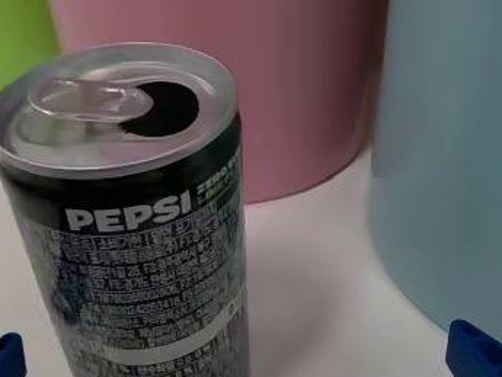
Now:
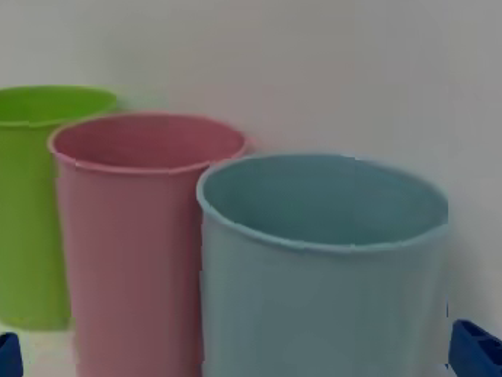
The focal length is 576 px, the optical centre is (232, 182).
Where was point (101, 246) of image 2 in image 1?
out of view
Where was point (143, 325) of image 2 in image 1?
[225, 1]
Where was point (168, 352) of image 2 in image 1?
[278, 67]
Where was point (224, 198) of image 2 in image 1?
out of view
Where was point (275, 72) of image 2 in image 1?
out of view
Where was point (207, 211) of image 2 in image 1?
out of view
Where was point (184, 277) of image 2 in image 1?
out of view
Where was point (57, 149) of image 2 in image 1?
out of view
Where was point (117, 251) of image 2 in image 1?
out of view
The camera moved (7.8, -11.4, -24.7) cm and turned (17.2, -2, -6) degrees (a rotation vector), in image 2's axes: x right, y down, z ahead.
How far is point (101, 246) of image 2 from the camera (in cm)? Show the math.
In image 1: out of view, so can't triangulate
Depth by eye ≈ 43.4 cm
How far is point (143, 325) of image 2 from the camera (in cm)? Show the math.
In image 1: (225, 1)
Lens distortion: small
With the camera's turn undone = (225, 1) rotated by (-17.2, 2, 6) degrees = (254, 180)
Parallax in y = 180 - 325 = -145 px
Pixels from centre = 180 - 182 = -2 px
Depth = (focal length * move down - pixels from centre * move ahead) / parallax = (576 * (-11.4) - (-2) * (-24.7)) / (-145) = (-6566.4 - 49.4) / (-145) = -6615.8 / (-145) = 45.6 cm
